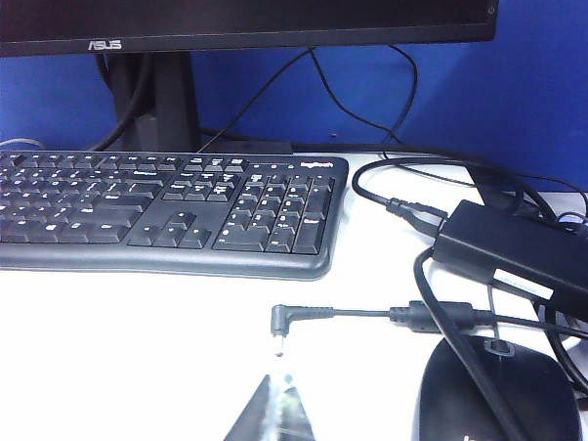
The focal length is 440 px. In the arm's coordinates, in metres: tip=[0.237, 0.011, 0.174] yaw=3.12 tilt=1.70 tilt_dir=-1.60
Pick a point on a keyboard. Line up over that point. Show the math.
Keyboard: at (231, 215)
Where the gripper would land: below the image
Offset right in the image: about -0.068 m
Offset up in the image: about 0.236 m
Image right, in the arm's axes = (cos(yaw), sin(yaw)) = (cos(3.12), sin(3.12)) = (-1.000, 0.022)
Image up, in the arm's axes = (-sin(yaw), cos(yaw)) = (-0.022, -1.000)
Move = offset right * image right + offset up * image up = -0.068 * (-1.000, 0.022) + 0.236 * (-0.022, -1.000) = (0.063, -0.237) m
New position = tip + move = (0.237, 0.011) + (0.063, -0.237) = (0.300, -0.226) m
Length of the move = sqrt(0.063^2 + (-0.237)^2) = 0.245 m
Lined up to begin with (within 0.02 m)? 0.245 >= 0.02, so no
